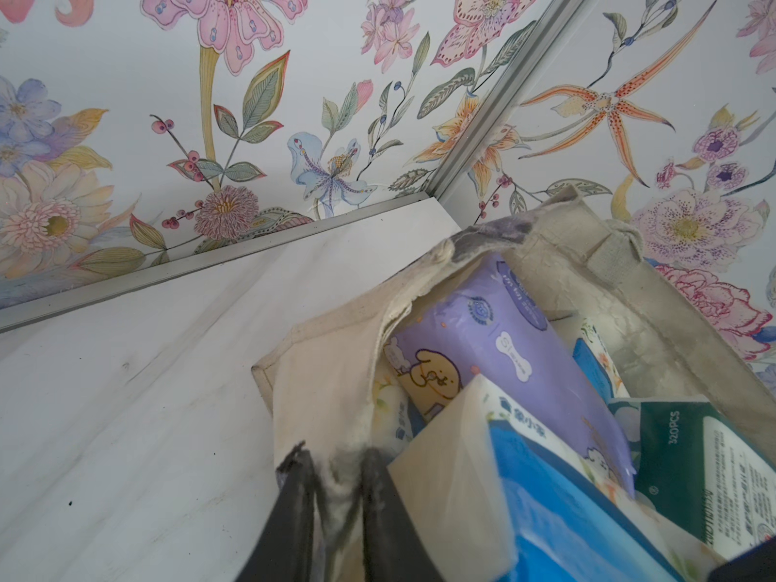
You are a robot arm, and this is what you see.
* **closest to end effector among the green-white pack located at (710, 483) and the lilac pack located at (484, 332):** the lilac pack
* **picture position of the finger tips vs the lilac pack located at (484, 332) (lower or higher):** lower
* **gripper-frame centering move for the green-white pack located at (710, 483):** 182 mm to the right, then 66 mm down
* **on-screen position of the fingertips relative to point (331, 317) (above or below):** below
